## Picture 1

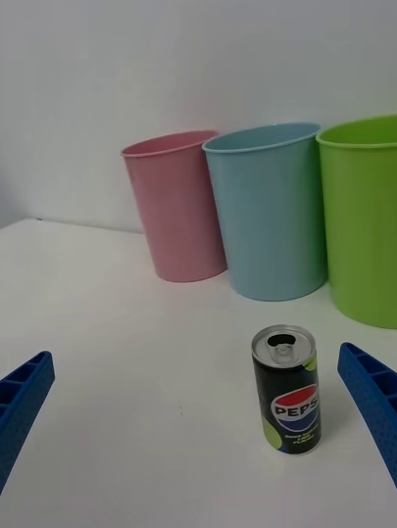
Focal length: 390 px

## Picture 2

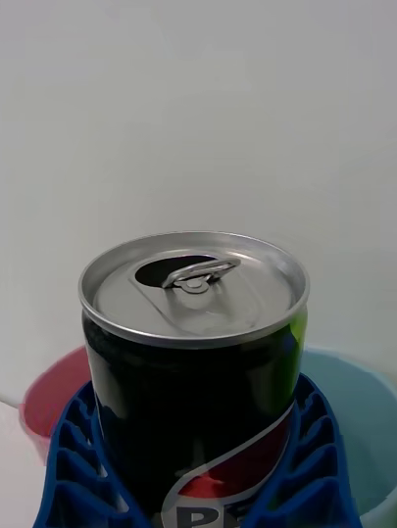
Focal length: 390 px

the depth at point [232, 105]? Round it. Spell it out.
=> Eleven inches
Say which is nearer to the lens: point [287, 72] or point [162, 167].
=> Point [287, 72]
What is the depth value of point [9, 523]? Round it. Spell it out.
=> Twenty inches
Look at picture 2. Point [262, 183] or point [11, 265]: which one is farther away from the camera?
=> Point [11, 265]
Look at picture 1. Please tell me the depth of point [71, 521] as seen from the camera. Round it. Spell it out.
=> Thirteen inches
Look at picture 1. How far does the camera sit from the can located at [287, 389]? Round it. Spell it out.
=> Twelve inches
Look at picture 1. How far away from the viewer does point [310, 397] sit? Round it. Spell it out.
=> Twelve inches
